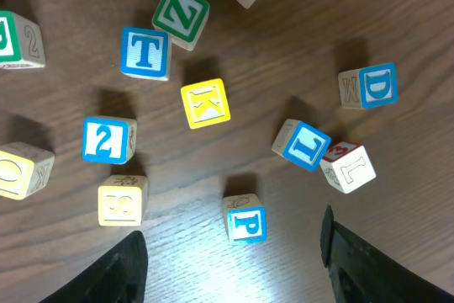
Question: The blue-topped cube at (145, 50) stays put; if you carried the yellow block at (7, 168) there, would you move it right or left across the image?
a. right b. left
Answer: a

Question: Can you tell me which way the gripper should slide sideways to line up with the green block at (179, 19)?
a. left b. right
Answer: a

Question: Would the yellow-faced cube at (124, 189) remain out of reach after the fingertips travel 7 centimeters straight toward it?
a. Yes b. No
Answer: a

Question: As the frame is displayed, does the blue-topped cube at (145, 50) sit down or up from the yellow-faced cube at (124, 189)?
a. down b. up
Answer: b

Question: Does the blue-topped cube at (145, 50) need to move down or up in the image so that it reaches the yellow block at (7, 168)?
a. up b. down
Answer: b

